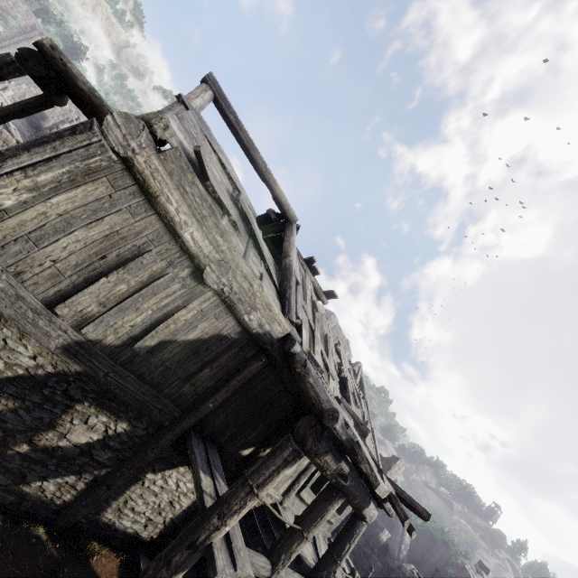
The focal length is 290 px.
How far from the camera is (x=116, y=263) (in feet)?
14.8

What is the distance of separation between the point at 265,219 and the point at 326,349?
5.74m

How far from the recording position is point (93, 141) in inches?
145

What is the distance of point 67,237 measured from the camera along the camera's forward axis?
4.08 metres

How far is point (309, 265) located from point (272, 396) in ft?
21.9

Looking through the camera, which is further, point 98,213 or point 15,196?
point 98,213

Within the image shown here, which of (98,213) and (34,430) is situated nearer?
(98,213)

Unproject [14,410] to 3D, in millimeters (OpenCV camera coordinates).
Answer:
(-4135, 1832, 4359)

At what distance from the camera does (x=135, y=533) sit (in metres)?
6.27

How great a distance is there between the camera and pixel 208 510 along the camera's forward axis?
446 cm

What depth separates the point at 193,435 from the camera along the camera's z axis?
237 inches

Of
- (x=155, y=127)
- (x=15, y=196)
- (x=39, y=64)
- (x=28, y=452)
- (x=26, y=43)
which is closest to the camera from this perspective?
(x=15, y=196)

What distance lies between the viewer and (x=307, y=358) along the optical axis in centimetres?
626

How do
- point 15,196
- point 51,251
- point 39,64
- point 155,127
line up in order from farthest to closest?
point 39,64
point 155,127
point 51,251
point 15,196

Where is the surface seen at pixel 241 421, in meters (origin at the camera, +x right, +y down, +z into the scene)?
(-1.13, 3.14, 6.87)

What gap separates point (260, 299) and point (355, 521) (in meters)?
6.25

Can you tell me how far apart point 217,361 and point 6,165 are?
14.3ft

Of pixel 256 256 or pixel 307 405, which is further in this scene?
pixel 307 405

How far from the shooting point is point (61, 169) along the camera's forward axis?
3623mm

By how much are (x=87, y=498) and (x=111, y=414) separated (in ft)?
5.82

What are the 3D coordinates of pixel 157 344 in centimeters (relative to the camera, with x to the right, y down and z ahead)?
(-238, 101, 524)

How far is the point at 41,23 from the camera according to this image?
1254 inches

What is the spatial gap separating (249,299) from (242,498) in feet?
11.0
